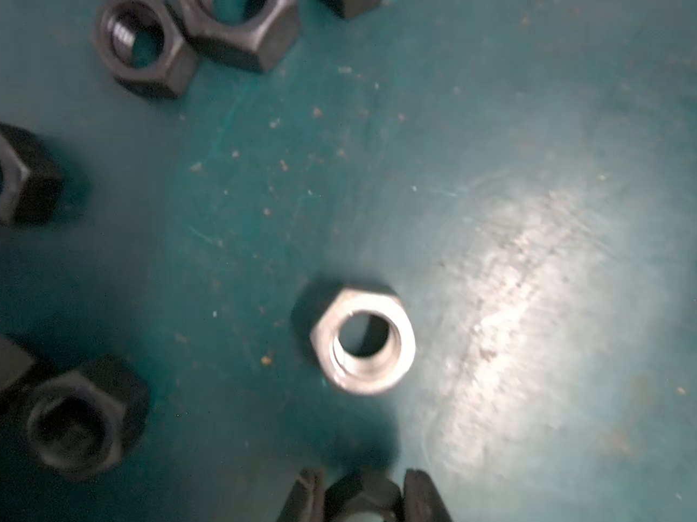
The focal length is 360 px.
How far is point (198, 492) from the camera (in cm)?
10.0
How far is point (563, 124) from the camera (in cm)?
9.1
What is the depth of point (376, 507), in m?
0.09
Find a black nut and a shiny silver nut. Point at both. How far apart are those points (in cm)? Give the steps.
Black nut: at (362, 497), depth ~ 8.5 cm
Shiny silver nut: at (362, 376), depth ~ 9.0 cm
Difference in the image plane ~ 2.6 cm
Depth difference = 9.0 - 8.5 = 0.5 cm
Straight-line distance = sqrt(difference in the image plane**2 + depth difference**2) = sqrt(2.6**2 + 0.5**2) = 2.6 cm
